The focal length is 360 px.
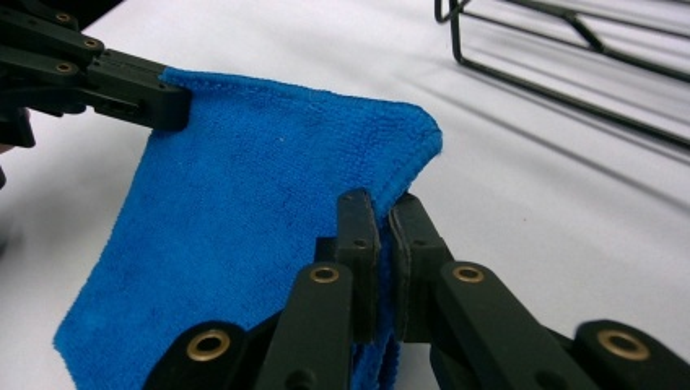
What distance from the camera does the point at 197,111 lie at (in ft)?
0.540

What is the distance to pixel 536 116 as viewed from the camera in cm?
16.9

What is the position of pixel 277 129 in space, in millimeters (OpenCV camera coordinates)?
(-25, -24, 132)

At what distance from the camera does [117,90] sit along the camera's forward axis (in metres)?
0.154

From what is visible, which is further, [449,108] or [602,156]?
[449,108]

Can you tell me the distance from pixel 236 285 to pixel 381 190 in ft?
0.275

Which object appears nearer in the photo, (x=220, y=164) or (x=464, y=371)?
(x=464, y=371)

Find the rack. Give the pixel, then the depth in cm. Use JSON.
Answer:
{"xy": [594, 44], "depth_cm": 17.7}

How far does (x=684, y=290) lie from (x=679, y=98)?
0.087 meters

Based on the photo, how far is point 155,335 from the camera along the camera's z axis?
0.504ft

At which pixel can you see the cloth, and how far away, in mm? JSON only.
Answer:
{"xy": [246, 220], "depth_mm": 145}

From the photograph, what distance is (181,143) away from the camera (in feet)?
0.556

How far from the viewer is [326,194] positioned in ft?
0.369

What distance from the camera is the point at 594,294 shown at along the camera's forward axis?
4.97 inches

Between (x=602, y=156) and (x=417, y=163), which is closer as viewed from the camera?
(x=417, y=163)

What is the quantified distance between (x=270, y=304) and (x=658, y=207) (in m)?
0.151

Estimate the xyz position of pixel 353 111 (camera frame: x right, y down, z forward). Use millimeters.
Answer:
(3, -24, 101)

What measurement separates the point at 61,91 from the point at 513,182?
0.647 feet

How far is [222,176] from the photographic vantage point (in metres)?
0.156
